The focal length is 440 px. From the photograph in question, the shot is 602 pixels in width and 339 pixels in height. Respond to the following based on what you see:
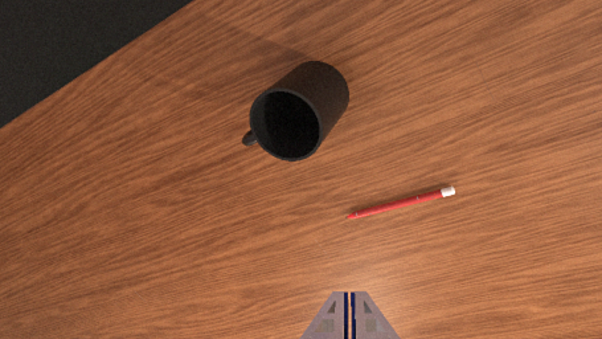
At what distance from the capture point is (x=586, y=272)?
1.494ft

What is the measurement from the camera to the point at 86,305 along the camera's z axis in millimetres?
817

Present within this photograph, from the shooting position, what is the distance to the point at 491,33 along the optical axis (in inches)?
15.01

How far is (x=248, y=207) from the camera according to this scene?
580mm

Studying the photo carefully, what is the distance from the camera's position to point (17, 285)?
860 millimetres

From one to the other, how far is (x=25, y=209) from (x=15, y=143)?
123 millimetres

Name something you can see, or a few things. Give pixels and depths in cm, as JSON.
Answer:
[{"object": "pen", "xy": [402, 203], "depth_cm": 48.7}, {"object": "mug", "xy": [293, 115], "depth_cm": 47.5}]

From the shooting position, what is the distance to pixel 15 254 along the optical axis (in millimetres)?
814

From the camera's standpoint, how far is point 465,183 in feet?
1.502

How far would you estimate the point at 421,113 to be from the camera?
439 millimetres

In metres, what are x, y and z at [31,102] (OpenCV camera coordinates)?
(-1.143, -0.286, 2.010)

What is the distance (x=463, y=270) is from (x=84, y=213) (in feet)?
1.810

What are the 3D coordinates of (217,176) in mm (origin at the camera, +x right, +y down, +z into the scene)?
(-104, 9, 573)
